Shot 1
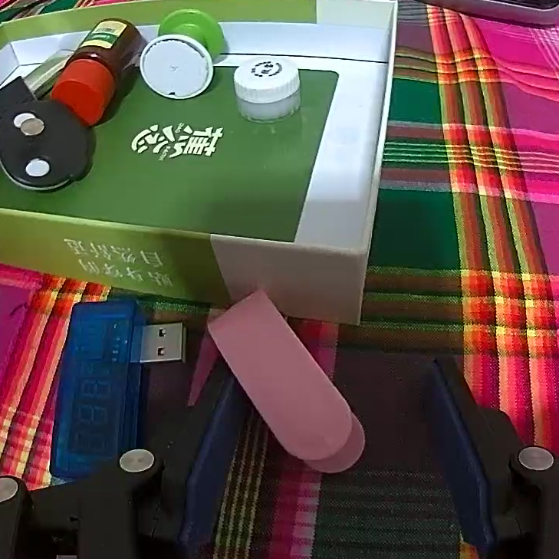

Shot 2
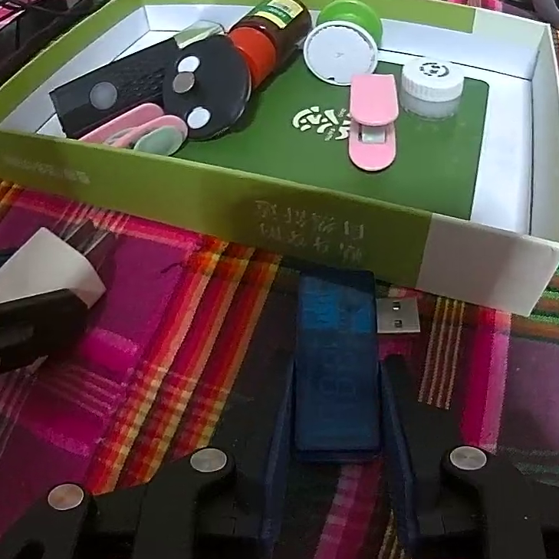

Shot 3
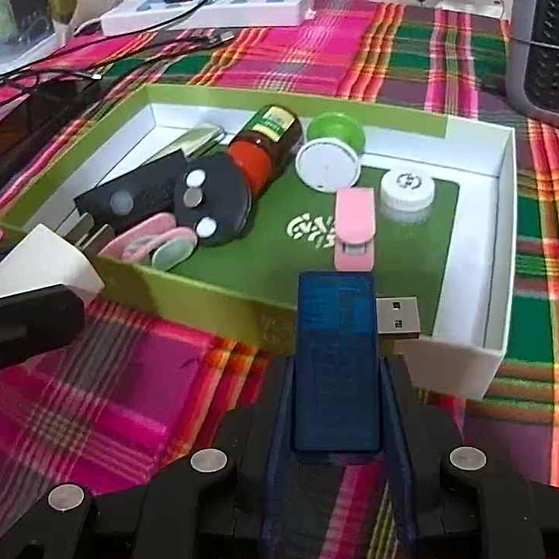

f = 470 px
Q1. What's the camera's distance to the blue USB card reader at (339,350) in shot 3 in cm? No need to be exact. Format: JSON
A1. {"answer_cm": 12}

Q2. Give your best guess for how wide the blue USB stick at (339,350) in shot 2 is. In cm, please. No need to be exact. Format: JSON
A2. {"answer_cm": 2}

